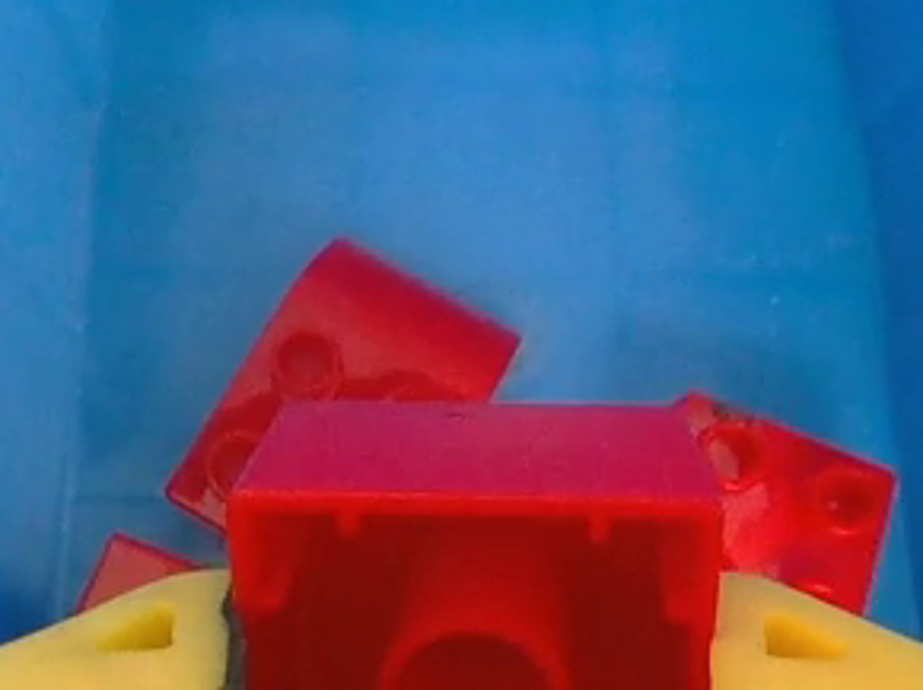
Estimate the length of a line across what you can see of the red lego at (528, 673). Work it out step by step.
Real size ~ 2.9 cm
Edges: (246, 667), (708, 677)
Apparent size = sqrt((708 - 246)**2 + (677 - 667)**2) = 462 px
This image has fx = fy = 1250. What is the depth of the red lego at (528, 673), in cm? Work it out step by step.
Distance = focal length * real size / apparent size = 1250 * 2.9 / 462 = 7.8 cm
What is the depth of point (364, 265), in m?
0.180
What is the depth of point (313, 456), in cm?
8.3
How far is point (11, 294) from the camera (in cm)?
15.4
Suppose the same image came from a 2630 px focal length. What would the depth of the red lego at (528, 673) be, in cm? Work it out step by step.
Distance = focal length * real size / apparent size = 2630 * 2.9 / 462 = 16.5 cm
